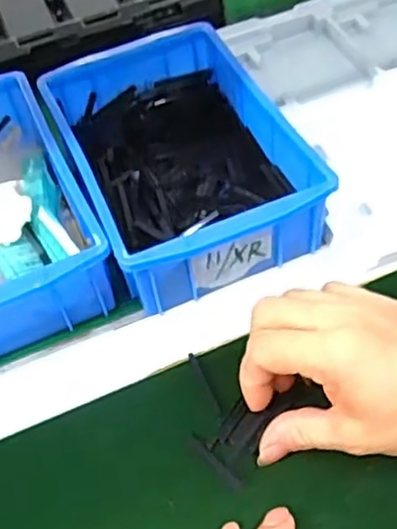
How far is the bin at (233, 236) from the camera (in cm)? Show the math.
Endpoints: (144, 38), (252, 275)
Real size: about 17.3 cm
Apparent size = sqrt((252 - 144)^2 + (275 - 38)^2) = 260 px
Focal length: about 650 px
Distance from the camera = focal length * real size / apparent size = 650 * 17.3 / 260 = 43.2 cm
